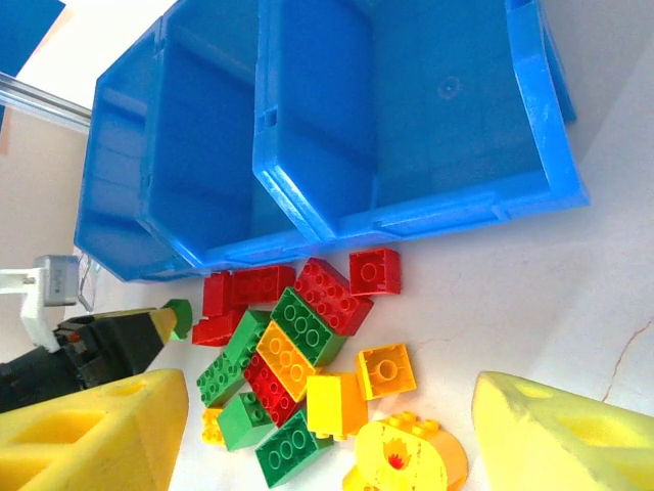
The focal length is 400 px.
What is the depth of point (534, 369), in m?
0.229
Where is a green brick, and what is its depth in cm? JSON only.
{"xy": [293, 447], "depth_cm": 30.7}
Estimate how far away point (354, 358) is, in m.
0.292
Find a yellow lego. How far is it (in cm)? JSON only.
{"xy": [384, 370], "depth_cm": 27.3}
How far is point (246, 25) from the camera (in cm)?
37.7
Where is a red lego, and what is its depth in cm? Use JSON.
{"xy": [321, 285], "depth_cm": 31.4}
